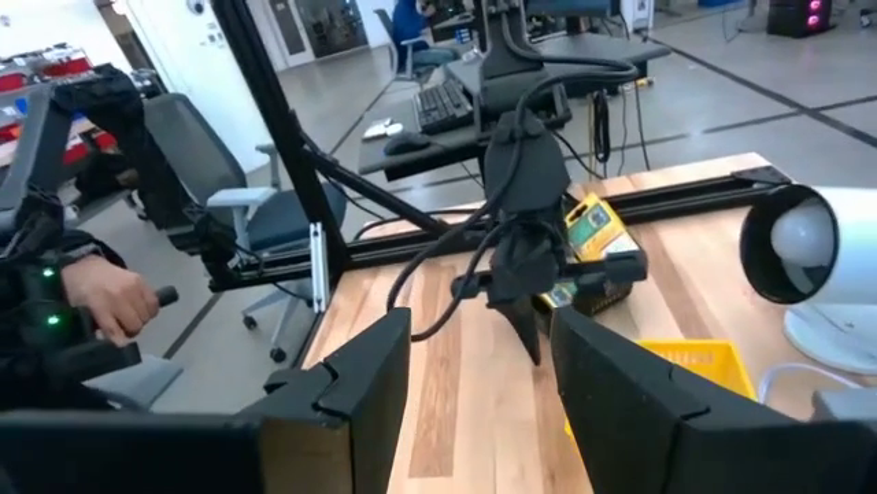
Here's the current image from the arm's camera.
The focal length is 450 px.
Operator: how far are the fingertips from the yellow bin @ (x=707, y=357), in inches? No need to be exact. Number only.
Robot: 16
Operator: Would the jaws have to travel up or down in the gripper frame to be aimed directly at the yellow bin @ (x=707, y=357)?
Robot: down
